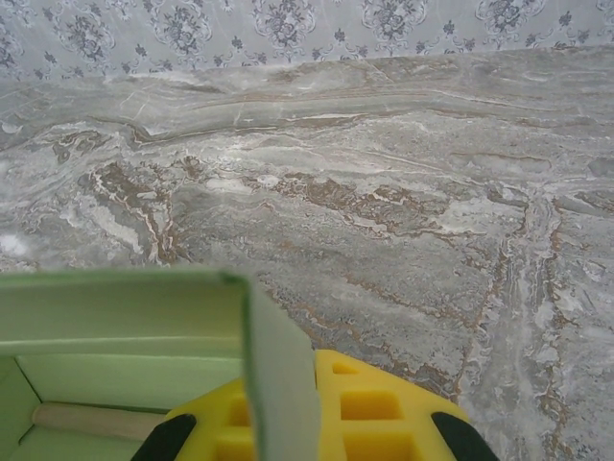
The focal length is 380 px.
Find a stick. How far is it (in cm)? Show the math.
Location: (86, 420)
Edge pixels: (95, 434), (98, 409)
Size in pixels = √((98 - 95)² + (434 - 409)²) = 25 px
Real size ≈ 1.0 cm
Depth = focal length · real size / size in pixels = 380 · 1.0 / 25 = 15.2 cm
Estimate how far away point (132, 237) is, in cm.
25.8
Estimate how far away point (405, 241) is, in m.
0.233
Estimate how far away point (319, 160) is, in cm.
29.3
